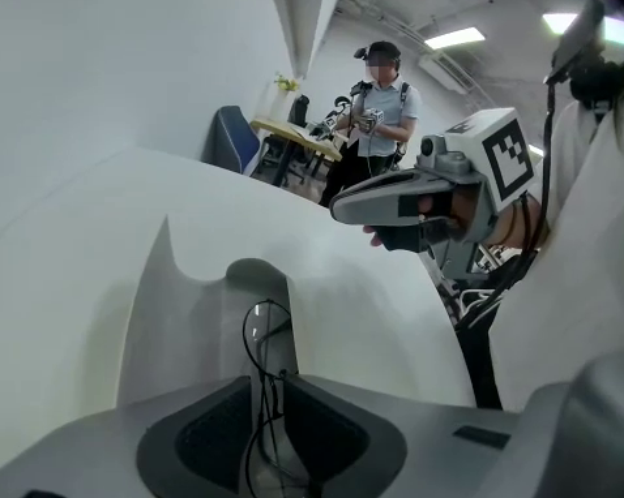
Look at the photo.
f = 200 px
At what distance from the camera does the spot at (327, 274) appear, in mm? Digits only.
227
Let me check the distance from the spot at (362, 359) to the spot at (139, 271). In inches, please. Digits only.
8.1
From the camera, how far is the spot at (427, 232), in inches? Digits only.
8.5
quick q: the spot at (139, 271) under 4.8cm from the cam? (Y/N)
N
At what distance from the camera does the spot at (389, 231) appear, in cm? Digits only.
22.2
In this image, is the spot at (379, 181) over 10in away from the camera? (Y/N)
N
